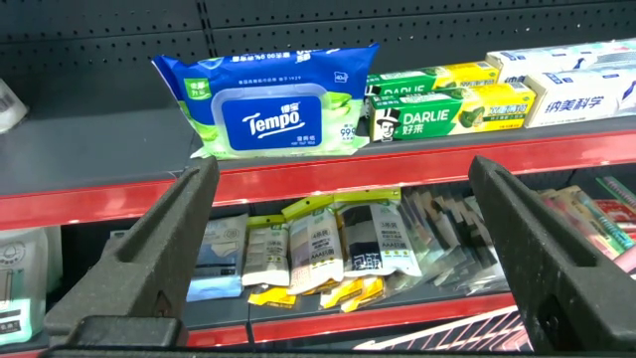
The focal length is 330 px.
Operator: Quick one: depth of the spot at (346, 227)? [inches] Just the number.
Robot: 28.1
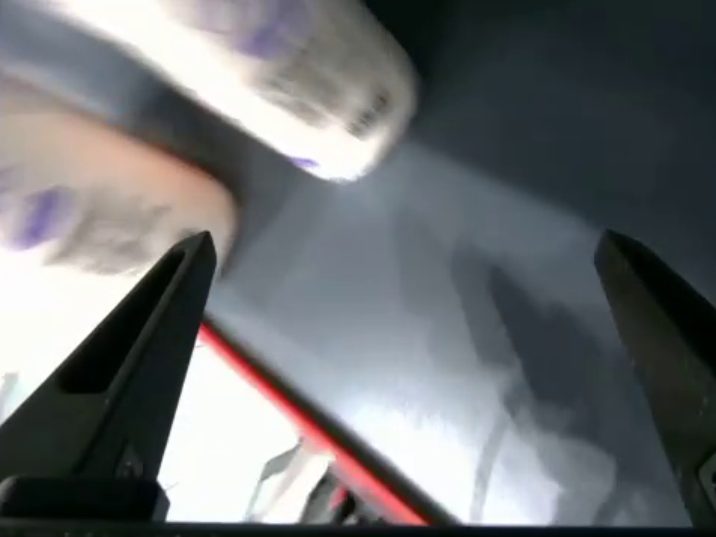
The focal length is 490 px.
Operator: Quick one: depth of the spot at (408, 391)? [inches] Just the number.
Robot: 9.1
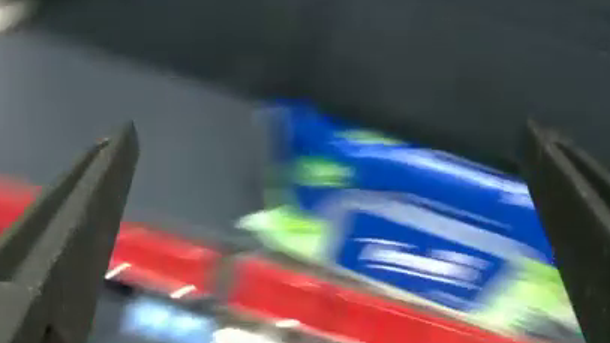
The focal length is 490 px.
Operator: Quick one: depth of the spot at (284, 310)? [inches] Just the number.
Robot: 13.4
